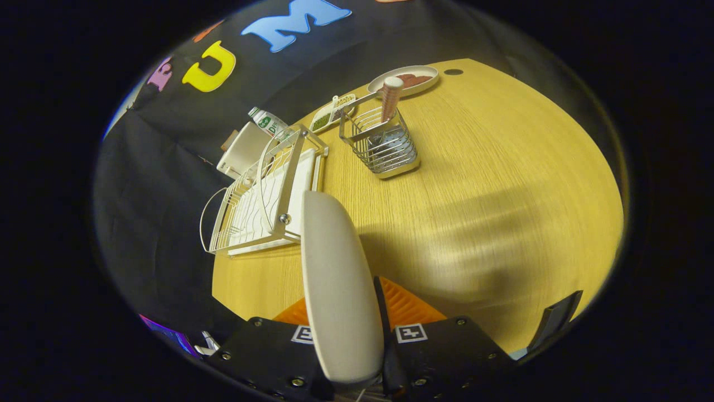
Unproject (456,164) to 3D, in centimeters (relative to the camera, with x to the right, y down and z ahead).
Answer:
(12.5, -6.6, 21.5)

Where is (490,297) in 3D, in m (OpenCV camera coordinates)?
(0.117, 0.093, 0.115)

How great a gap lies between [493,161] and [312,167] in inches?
12.79

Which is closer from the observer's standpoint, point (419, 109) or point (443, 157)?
point (443, 157)

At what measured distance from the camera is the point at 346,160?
0.34 m

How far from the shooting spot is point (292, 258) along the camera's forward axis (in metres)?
0.28

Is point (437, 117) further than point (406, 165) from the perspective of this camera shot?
Yes

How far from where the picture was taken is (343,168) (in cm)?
33.3

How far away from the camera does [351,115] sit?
410 mm

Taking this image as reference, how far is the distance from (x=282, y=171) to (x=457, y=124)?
1.378 feet

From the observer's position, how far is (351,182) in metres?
0.30

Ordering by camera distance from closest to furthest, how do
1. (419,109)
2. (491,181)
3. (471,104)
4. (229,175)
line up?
(491,181) < (471,104) < (419,109) < (229,175)

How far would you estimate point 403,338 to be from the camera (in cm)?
5.9

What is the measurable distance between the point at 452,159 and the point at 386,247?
0.523ft

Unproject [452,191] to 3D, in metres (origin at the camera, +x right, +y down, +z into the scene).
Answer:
(0.108, -0.024, 0.201)

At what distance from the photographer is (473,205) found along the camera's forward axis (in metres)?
0.17

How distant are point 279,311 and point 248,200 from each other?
0.40 metres

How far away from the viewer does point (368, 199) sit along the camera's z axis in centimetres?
26.2

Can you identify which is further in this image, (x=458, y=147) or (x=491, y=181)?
(x=458, y=147)

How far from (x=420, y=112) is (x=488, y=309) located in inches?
14.84

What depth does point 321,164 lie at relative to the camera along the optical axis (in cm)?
35.7

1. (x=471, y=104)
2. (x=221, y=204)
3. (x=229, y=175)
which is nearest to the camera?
(x=471, y=104)

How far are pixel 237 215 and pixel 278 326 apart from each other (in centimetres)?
56.7
